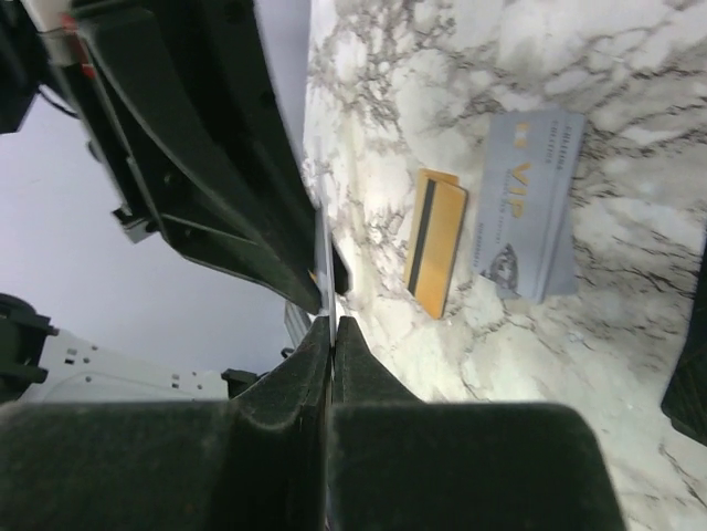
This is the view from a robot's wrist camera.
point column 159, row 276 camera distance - 0.748 m
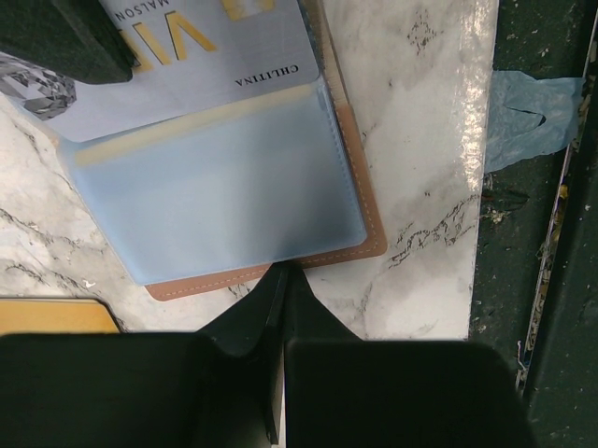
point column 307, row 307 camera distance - 0.096 m
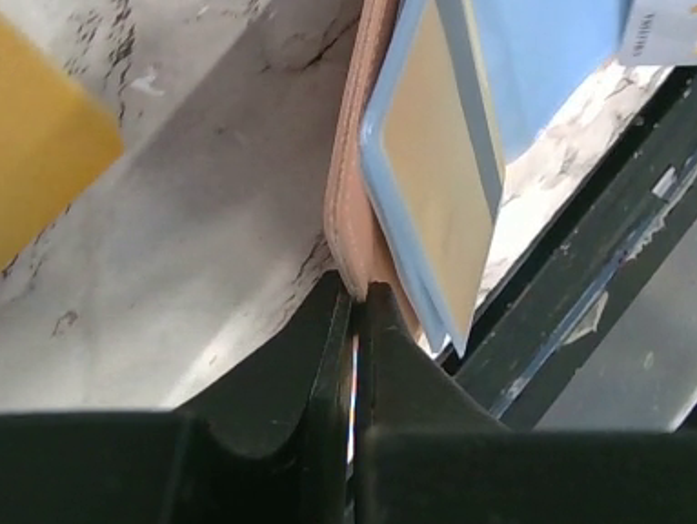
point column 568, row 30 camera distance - 0.189 m
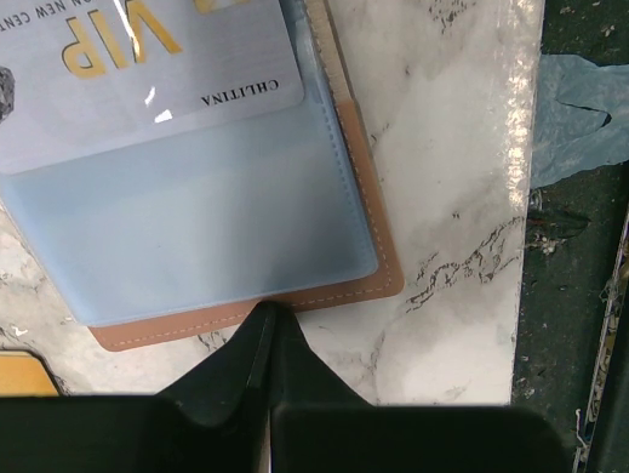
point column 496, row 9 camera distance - 0.100 m
